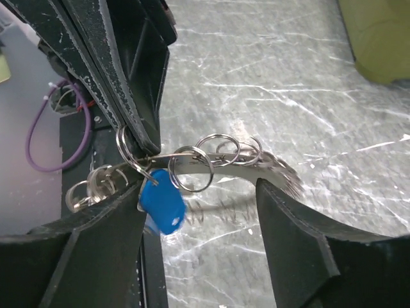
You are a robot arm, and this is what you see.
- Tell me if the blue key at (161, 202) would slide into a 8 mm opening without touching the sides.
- No
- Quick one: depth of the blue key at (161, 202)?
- About 124 mm
